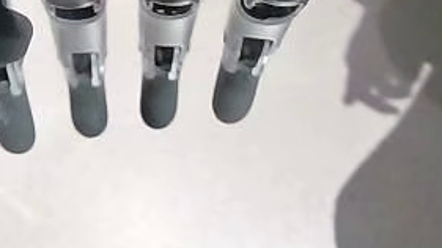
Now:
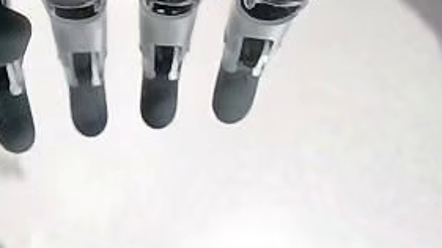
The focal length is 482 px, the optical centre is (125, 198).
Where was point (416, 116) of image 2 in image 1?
[291, 94]
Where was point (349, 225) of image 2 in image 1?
[226, 189]
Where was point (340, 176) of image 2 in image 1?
[222, 144]
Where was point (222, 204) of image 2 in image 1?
[113, 163]
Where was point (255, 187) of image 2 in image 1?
[145, 149]
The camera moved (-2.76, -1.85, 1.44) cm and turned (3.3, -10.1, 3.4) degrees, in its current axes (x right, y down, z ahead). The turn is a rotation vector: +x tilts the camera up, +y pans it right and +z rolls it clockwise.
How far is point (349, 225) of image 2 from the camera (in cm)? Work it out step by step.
Same point in image 1: (226, 189)
Lens distortion: small
Without the rotation = (226, 189) rotated by (-3.3, 10.1, -3.4) degrees = (319, 208)
Shift in x = 319 − 349 = -30 px
Pixels from centre = 319 − 125 = 194 px
Depth = (focal length × move right − pixels from centre × move ahead) / shift = (482 × (-2.76) − 194 × 1.44) / (-30) = (-1330.32 − 279.36) / (-30) = -1609.68 / (-30) = 53.7 cm
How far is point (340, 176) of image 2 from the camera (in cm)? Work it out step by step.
Same point in image 1: (222, 144)
Lens distortion: small
Without the rotation = (222, 144) rotated by (-3.3, 10.1, -3.4) degrees = (311, 161)
Shift in x = 311 − 340 = -29 px
Pixels from centre = 311 − 125 = 186 px
Depth = (focal length × move right − pixels from centre × move ahead) / shift = (482 × (-2.76) − 186 × 1.44) / (-29) = (-1330.32 − 267.84) / (-29) = -1598.16 / (-29) = 55.1 cm
